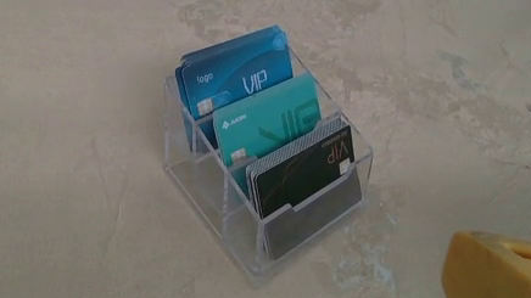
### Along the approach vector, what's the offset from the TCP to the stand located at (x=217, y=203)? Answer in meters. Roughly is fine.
Close to 0.15 m.

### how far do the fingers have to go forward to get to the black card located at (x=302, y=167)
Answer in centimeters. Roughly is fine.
Around 17 cm to go.

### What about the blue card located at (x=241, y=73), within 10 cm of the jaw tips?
no

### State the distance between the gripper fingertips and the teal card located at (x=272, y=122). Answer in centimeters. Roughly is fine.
Looks like 21 cm.

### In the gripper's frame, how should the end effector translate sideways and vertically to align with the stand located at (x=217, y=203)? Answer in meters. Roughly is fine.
In the end effector's frame, pointing the fingers straight at the stand located at (x=217, y=203) calls for a shift of 0.01 m to the right and 0.11 m down.

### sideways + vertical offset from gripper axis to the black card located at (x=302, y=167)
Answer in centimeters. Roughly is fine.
Move the gripper 6 cm to the right and 10 cm down.

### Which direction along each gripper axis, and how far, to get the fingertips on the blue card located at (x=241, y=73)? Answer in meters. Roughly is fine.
In the gripper's frame, the offset from the fingertips to the blue card located at (x=241, y=73) is 0.02 m to the right, 0.06 m down and 0.21 m forward.

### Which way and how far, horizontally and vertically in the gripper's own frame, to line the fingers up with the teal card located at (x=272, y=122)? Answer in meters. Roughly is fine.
The in-plane displacement from the gripper axis to the teal card located at (x=272, y=122) amounts to 0.04 m to the right and 0.08 m down.

